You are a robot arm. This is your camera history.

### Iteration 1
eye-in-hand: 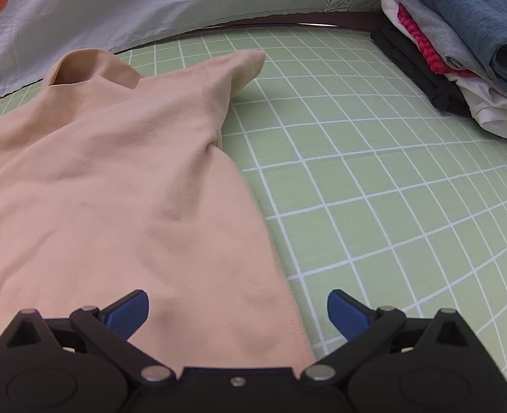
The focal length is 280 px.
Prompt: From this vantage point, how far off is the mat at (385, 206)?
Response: approx. 21.2 cm

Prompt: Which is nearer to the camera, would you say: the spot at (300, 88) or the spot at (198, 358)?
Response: the spot at (198, 358)

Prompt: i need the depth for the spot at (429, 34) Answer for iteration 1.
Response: approx. 27.8 cm


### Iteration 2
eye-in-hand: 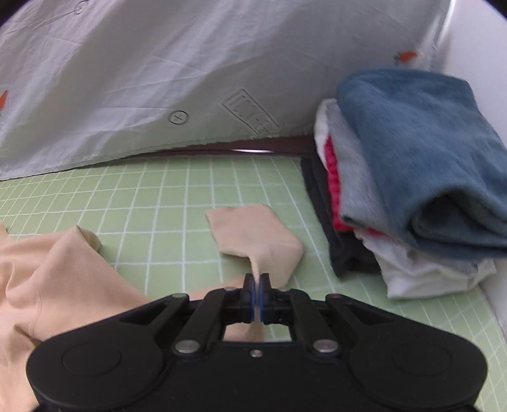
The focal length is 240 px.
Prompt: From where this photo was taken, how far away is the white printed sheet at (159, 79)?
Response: approx. 27.8 cm

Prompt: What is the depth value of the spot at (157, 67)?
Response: approx. 26.9 cm

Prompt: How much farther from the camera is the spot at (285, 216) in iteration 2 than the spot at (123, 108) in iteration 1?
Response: 9.8 cm

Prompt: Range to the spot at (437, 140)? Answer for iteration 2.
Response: approx. 14.7 cm


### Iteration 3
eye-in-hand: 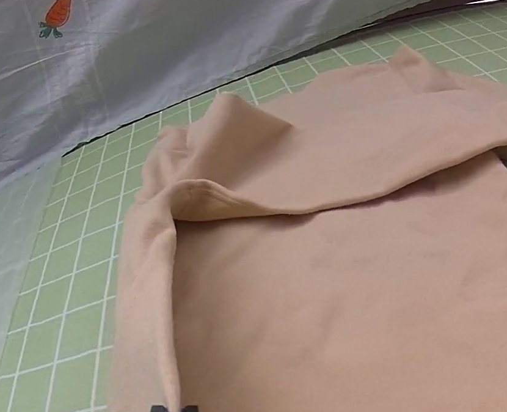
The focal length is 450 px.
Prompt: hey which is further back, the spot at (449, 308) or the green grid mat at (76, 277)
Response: the green grid mat at (76, 277)

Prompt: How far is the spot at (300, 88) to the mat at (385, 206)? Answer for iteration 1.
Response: approx. 17.2 cm


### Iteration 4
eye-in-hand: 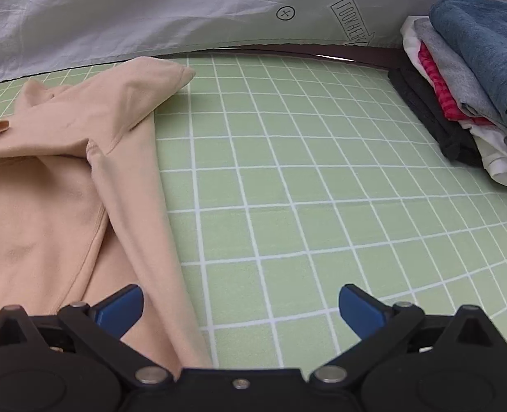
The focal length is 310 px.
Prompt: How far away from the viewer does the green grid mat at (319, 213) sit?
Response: approx. 24.8 cm

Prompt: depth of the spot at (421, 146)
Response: approx. 35.0 cm

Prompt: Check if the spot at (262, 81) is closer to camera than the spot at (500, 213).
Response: no

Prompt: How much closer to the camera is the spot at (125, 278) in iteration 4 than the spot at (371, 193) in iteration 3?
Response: 11.6 cm

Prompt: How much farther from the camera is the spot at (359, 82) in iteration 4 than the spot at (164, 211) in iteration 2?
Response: 15.8 cm

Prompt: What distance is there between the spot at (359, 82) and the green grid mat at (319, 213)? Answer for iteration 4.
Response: approx. 31.2 cm

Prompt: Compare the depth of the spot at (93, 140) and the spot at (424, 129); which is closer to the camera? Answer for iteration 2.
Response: the spot at (424, 129)

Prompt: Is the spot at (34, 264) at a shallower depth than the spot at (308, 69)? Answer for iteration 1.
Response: yes

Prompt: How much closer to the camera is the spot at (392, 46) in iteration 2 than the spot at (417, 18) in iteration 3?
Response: 26.6 cm

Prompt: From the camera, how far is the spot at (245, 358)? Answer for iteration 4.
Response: approx. 16.5 cm

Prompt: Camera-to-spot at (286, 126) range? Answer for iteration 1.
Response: approx. 26.1 cm

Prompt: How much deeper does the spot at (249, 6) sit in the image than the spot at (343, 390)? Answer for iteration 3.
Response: approx. 32.3 cm

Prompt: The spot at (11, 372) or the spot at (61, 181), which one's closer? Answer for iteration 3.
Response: the spot at (11, 372)

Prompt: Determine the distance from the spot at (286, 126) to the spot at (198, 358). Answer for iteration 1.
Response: approx. 21.4 cm

